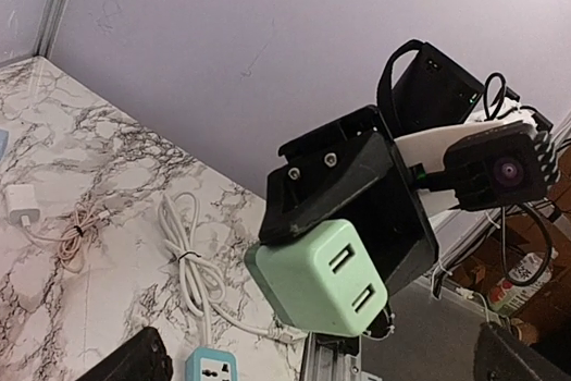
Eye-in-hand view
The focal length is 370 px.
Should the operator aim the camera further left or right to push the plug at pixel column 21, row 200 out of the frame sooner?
right
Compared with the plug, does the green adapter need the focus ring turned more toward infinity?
no
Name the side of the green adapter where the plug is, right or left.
left
